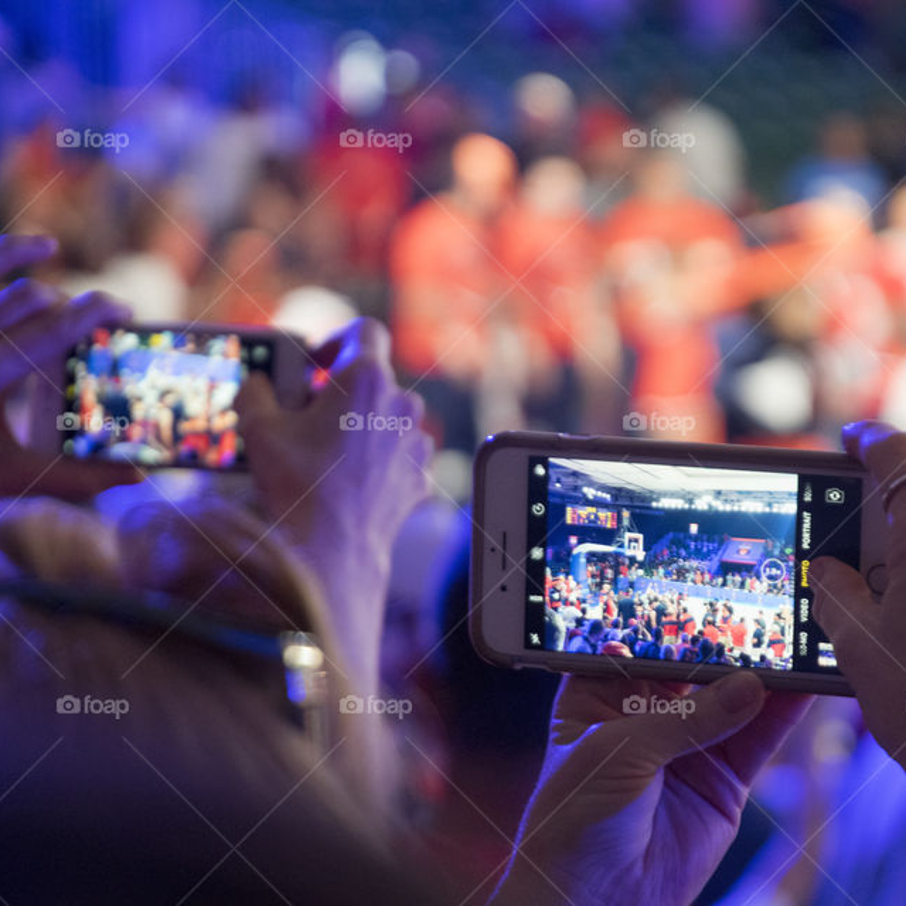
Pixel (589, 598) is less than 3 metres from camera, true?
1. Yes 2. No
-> 1
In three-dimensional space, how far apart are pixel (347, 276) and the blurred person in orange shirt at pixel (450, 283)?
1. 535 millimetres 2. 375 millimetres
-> 2
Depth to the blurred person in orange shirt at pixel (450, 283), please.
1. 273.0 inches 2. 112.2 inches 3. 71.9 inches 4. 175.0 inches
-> 4
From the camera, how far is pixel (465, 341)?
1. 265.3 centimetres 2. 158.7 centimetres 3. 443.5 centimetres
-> 3
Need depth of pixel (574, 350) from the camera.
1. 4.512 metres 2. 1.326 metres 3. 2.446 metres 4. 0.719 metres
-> 1
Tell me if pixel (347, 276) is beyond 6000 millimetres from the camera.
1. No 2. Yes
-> 1
